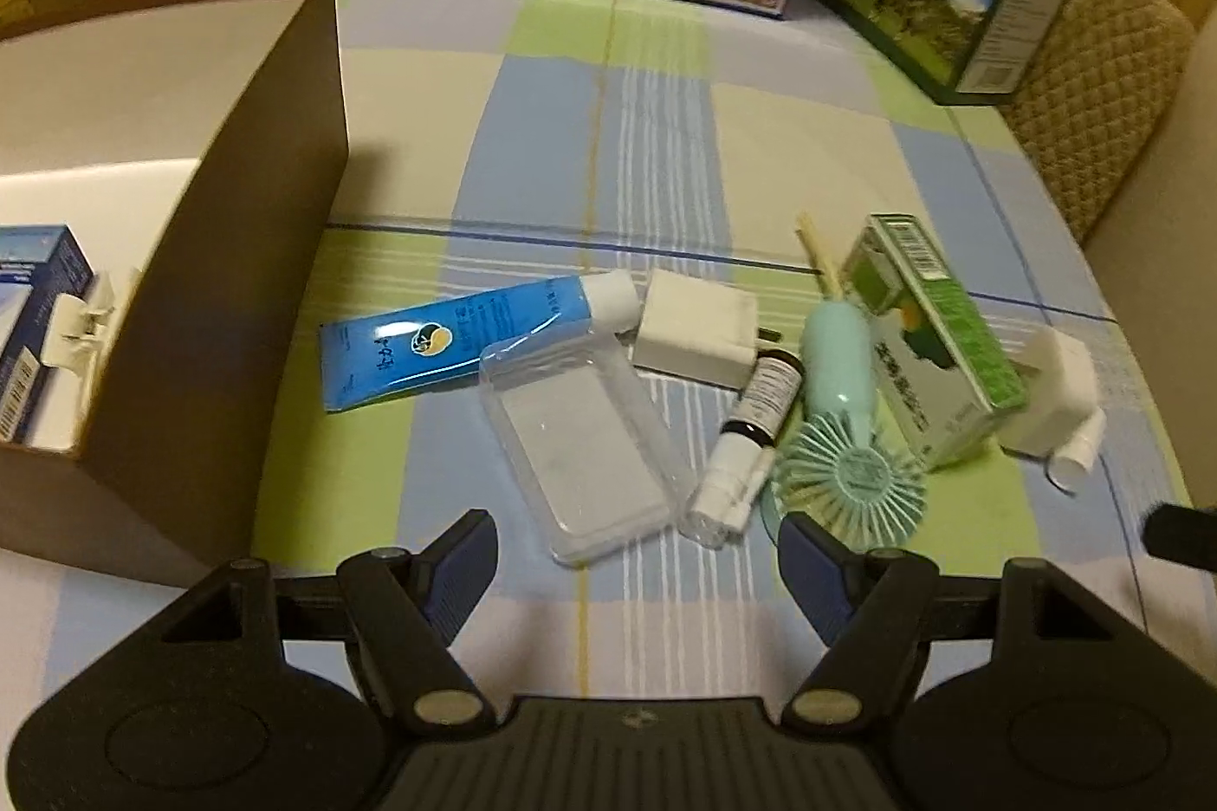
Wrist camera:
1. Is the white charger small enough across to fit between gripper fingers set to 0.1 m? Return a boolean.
true
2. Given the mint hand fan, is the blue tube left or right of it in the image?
left
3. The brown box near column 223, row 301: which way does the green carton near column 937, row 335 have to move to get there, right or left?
left
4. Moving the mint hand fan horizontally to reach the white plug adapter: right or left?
right
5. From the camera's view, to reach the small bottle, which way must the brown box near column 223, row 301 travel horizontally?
right
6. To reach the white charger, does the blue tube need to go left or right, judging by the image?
right
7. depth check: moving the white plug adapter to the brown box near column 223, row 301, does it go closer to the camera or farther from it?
closer
